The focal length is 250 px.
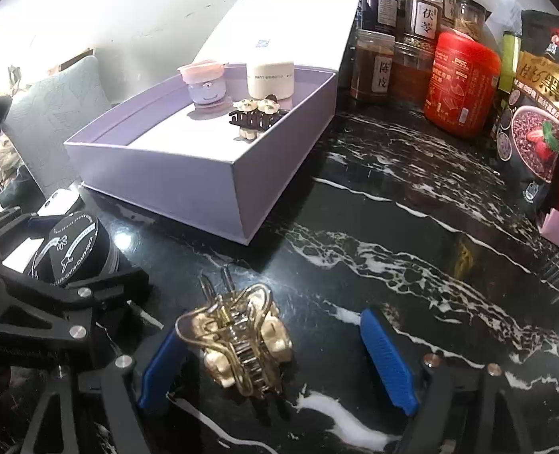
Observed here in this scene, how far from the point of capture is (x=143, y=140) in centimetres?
26.1

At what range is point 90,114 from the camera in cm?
61.6

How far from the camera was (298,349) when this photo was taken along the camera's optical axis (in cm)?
10.7

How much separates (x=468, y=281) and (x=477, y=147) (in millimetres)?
259

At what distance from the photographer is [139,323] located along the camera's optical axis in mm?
116

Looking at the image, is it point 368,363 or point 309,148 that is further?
point 309,148

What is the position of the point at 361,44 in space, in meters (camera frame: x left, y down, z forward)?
(-0.115, -0.264, 0.266)

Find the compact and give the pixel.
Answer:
(74,251)

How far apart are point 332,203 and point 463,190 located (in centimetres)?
14.0

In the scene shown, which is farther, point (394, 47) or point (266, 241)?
point (394, 47)

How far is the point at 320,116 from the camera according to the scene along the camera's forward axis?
0.22 meters

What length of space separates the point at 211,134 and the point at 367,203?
178mm

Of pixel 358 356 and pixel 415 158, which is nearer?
pixel 358 356

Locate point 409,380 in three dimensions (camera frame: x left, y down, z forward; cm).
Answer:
(-4.1, 4.7, 5.8)

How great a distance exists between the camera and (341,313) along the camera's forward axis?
0.391 feet

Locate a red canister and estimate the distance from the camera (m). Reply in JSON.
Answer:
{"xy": [461, 87], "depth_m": 0.214}

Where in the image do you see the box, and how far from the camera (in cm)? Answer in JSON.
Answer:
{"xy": [174, 171], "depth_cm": 12.6}

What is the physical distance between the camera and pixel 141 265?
142 mm

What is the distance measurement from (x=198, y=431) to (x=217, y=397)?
0.069ft

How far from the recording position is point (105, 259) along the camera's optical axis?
0.383 ft
